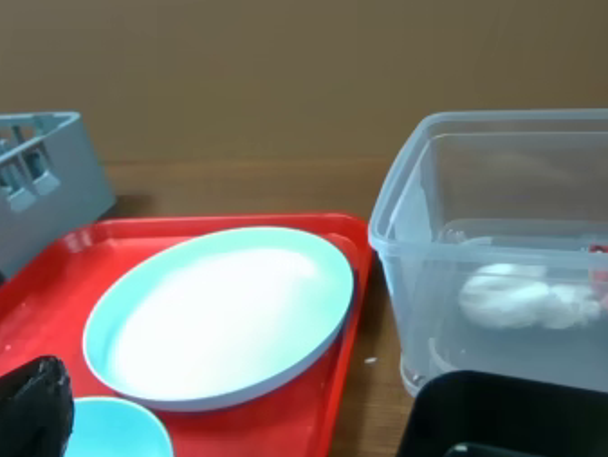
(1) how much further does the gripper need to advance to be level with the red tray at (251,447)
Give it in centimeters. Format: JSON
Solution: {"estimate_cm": 14.9}
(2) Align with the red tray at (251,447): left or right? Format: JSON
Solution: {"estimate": "left"}
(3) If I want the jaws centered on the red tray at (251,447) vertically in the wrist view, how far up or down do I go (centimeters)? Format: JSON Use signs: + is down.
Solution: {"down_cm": 19.0}
